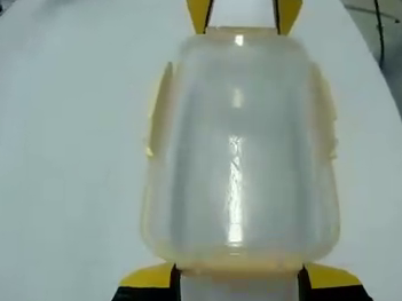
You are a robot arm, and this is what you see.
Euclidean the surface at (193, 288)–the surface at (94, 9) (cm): 50.3
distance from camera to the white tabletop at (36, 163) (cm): 24.4
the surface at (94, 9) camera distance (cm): 40.1
